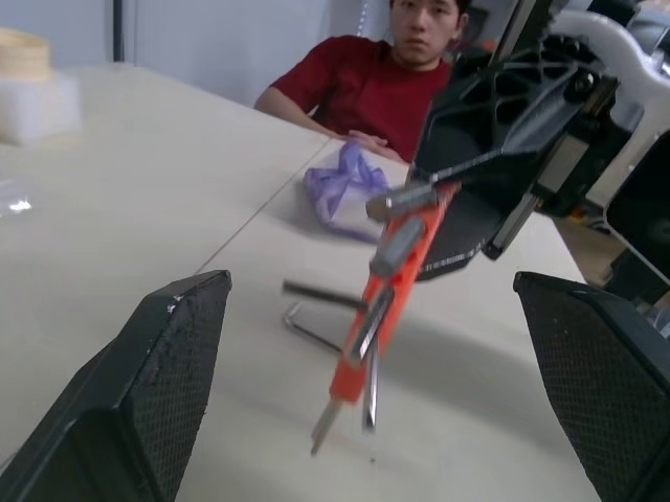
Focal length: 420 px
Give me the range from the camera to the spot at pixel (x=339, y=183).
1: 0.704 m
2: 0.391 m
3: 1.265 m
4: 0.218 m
2
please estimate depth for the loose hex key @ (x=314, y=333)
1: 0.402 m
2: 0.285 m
2
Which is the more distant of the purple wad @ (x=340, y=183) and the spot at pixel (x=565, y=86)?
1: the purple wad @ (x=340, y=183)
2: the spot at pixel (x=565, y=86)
1
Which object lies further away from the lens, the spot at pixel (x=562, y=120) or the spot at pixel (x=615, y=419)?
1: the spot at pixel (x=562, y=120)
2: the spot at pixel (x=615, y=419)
1
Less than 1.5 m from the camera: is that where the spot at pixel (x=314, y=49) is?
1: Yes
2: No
1
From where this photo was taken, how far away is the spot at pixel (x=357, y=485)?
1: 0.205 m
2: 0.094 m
1
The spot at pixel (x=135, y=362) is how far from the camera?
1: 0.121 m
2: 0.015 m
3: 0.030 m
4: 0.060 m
4
